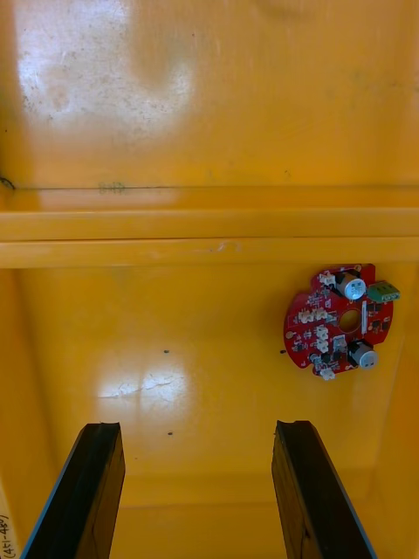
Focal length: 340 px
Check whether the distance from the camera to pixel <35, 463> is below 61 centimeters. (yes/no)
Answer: yes
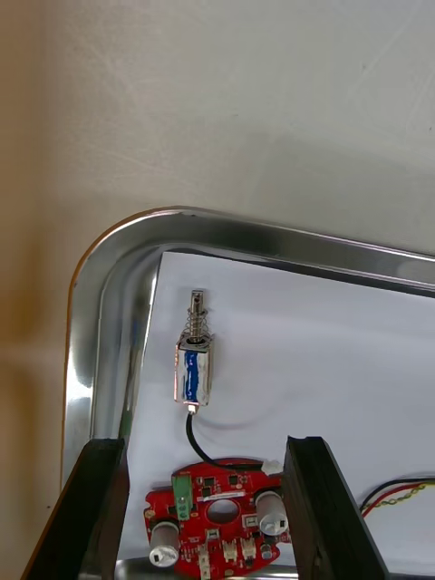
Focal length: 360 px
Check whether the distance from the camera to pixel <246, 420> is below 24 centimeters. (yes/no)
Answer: yes
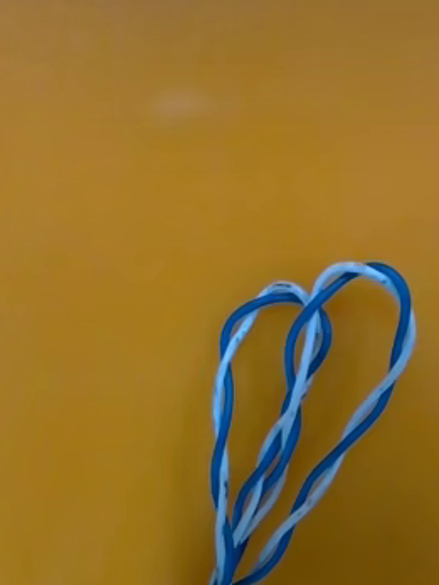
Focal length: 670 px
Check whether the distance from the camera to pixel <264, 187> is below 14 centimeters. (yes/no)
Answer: yes
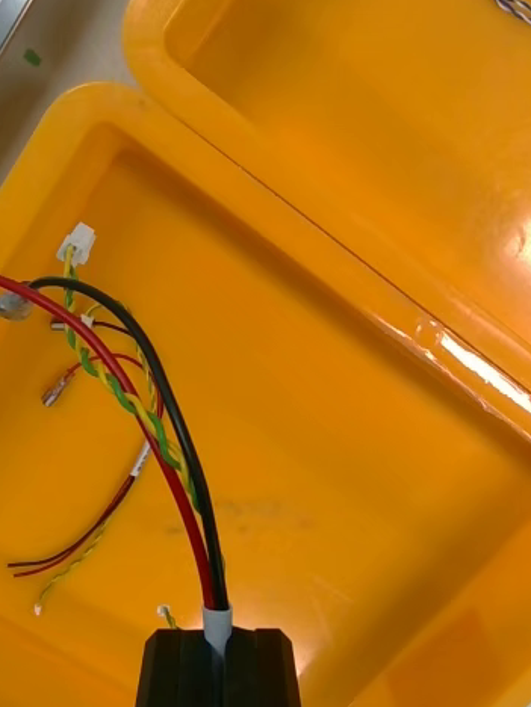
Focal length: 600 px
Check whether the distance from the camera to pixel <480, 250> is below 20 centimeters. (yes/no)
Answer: no
